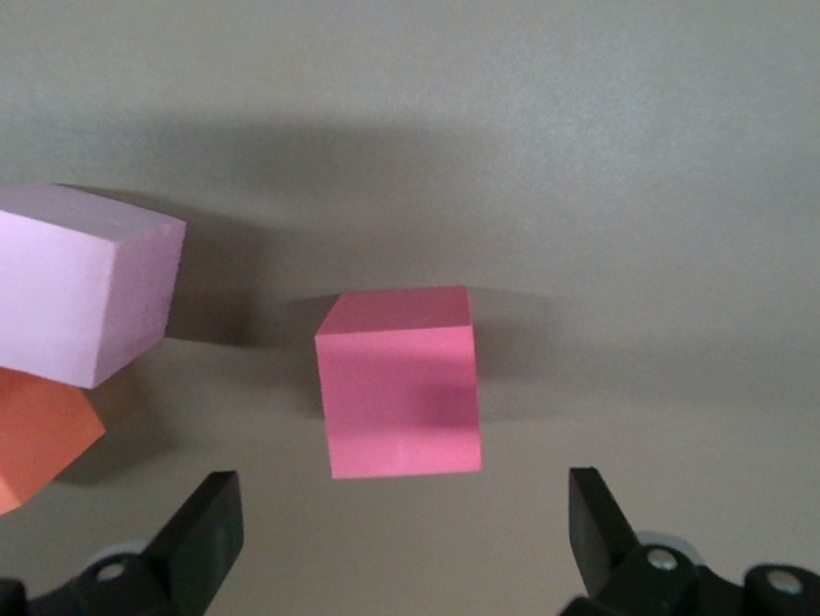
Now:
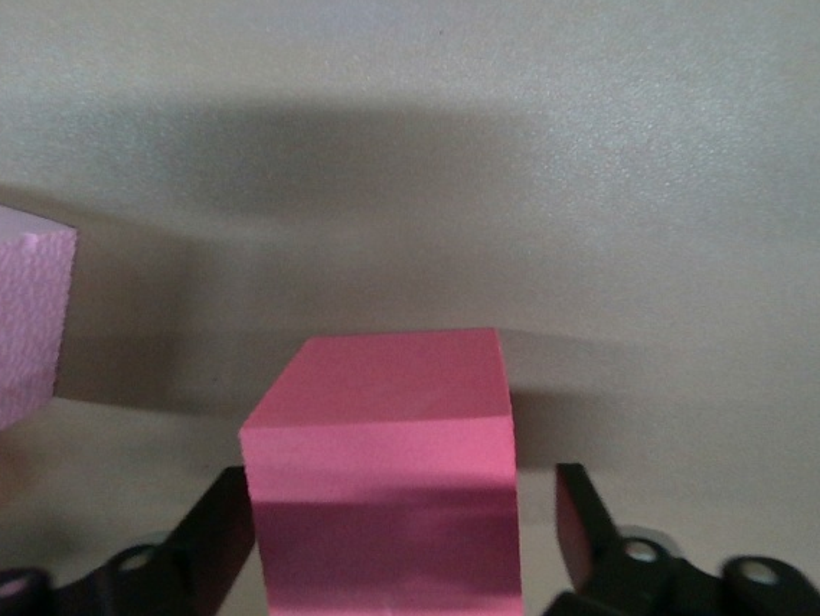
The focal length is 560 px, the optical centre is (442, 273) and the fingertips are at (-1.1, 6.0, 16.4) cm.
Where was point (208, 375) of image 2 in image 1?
[272, 321]
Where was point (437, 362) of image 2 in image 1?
[428, 303]
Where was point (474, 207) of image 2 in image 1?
[450, 205]
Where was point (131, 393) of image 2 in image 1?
[219, 333]
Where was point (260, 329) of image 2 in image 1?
[307, 288]
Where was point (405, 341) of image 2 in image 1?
[406, 293]
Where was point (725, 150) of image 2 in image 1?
[612, 169]
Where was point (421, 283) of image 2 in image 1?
[416, 256]
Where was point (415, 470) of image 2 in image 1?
[418, 356]
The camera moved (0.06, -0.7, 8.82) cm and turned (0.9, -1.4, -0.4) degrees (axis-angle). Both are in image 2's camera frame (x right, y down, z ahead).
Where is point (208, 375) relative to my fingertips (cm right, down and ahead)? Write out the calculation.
Same point in image 1: (272, 321)
Lens distortion: small
Corrected for the turn = (272, 321) rotated by (-0.9, 1.4, 0.4) degrees = (286, 328)
Disparity in x = 286 − 208 = 78 px
Pixels from centre = 286 − 442 = -156 px
Depth = (focal length × move right − pixels from centre × move ahead) / disparity = (560 × 0.06 − (-156) × 8.82) / 78 = (33.6 − (-1375.92)) / 78 = 1409.52 / 78 = 18.1 cm
Right of the camera = (x − centre x) × depth / focal length = (208 − 442) × 18.1 / 560 = -7.6 cm
Down from the camera = (y − centre y) × depth / focal length = (375 − 273) × 18.1 / 560 = 3.3 cm
From the fingertips = (right, down, depth) − fingertips = (-7.6, 3.3, 18.1) − (-1.1, 6.0, 16.4) = (-6.5, -2.7, 1.7) cm
Would closing now pinch that exact spot? no
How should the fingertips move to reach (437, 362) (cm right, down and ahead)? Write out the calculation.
Same point in image 1: (428, 303)
Lens distortion: small
Corrected for the turn = (428, 303) rotated by (-0.9, 1.4, 0.4) degrees = (441, 312)
Disparity in y = 312 − 362 = -50 px
Pixels from centre = 312 − 273 = 39 px
Depth = (focal length × move down − pixels from centre × move ahead) / disparity = (560 × (-0.7) − 39 × 8.82) / (-50) = (-392 − 343.98) / (-50) = -735.98 / (-50) = 14.7 cm
Right of the camera = (x − centre x) × depth / focal length = (437 − 442) × 14.7 / 560 = -0.1 cm
Down from the camera = (y − centre y) × depth / focal length = (362 − 273) × 14.7 / 560 = 2.3 cm
From the fingertips = (right, down, depth) − fingertips = (-0.1, 2.3, 14.7) − (-1.1, 6.0, 16.4) = (1.0, -3.7, -1.7) cm
Would closing now pinch that exact spot? no
